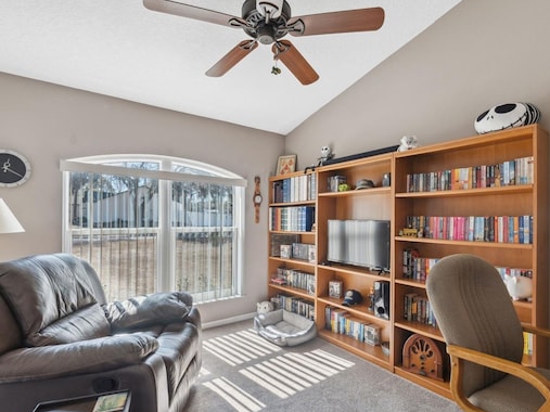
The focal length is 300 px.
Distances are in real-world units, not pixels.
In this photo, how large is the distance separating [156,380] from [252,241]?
2509mm

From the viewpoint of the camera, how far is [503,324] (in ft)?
5.23

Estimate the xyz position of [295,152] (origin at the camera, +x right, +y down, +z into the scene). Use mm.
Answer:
(282, -727, 4101)

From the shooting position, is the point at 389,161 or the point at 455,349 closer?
the point at 455,349

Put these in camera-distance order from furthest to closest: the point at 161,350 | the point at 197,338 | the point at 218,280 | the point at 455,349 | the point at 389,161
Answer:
the point at 218,280, the point at 389,161, the point at 197,338, the point at 161,350, the point at 455,349

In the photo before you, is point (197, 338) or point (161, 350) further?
point (197, 338)

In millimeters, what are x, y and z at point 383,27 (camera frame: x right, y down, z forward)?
(919, -1508, 2550)

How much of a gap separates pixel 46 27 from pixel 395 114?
9.52 feet

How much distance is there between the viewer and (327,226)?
3443 millimetres

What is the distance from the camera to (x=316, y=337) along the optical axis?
332 cm

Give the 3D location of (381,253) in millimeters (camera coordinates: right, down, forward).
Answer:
(991, 438, 2824)

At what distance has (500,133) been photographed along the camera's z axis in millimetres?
2028

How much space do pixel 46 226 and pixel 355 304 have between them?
299 cm

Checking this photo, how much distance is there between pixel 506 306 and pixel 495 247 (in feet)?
2.53

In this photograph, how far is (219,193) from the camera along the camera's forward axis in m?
3.77

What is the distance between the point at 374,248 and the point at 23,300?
2.59 m

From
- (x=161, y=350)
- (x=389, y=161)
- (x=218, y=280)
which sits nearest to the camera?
(x=161, y=350)

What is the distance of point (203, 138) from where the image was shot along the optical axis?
3.60 m

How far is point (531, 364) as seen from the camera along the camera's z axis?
1.97 metres

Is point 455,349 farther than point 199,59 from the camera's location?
No

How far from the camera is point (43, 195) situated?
8.88 feet

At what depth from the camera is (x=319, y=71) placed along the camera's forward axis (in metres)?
3.01

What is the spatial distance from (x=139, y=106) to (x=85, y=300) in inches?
78.8
